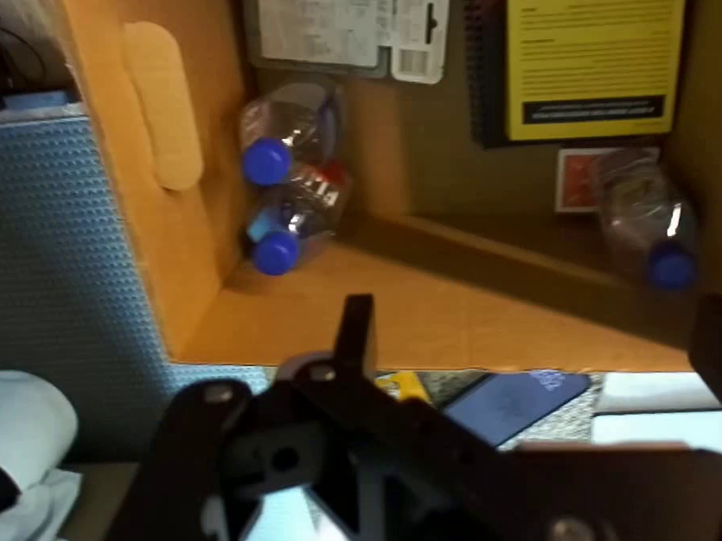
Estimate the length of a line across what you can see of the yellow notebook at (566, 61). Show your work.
Physical span ≈ 18.2 cm
Endpoints: (465, 61), (681, 61)
Span in the image = 681 − 465 = 216 px
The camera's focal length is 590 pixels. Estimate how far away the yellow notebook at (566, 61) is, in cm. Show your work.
Distance = focal length × physical span ÷ span in the image = 590 × 18.2 ÷ 216 = 49.7 cm
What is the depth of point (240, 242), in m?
0.517
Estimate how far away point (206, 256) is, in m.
0.449
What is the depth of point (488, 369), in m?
0.382
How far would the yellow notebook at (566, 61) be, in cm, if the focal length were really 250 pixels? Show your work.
Distance = focal length × physical span ÷ span in the image = 250 × 18.2 ÷ 216 = 21.1 cm
